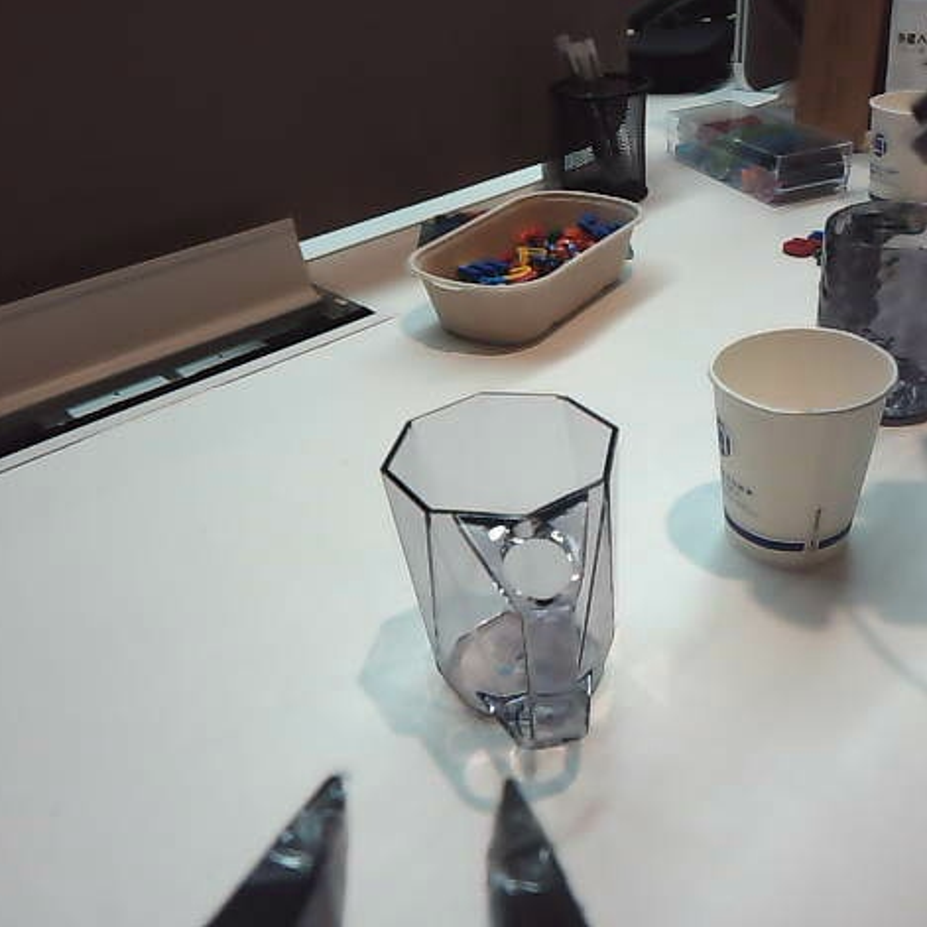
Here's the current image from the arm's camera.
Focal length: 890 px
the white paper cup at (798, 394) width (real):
6.1 cm
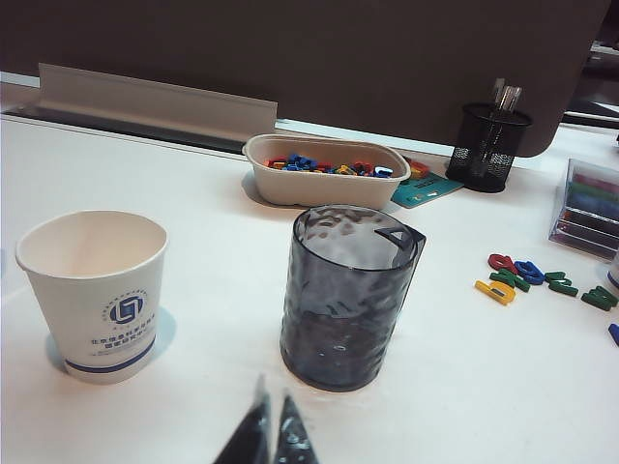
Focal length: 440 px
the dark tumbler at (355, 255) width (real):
6.8 cm
